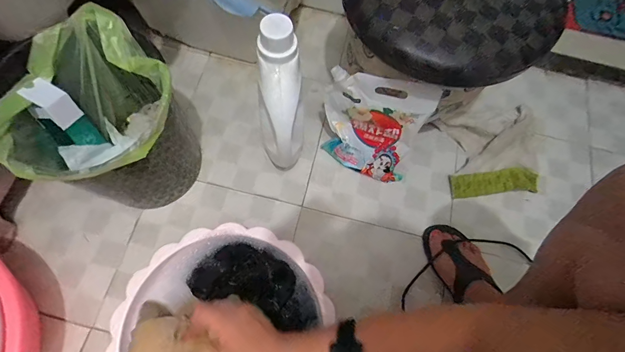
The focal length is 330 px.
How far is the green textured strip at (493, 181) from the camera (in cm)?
68.9
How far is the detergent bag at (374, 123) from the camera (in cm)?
61.0
